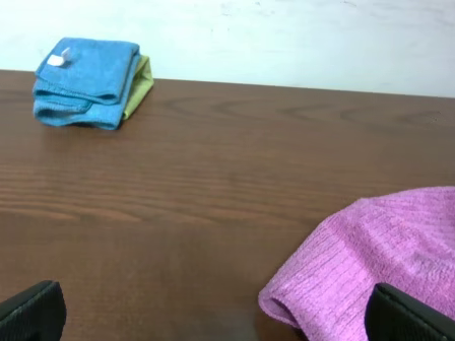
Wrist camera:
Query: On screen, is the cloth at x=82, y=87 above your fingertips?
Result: Yes.
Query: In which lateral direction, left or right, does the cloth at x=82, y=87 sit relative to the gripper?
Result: Left.
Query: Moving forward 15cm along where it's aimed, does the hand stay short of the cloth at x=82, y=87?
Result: Yes.
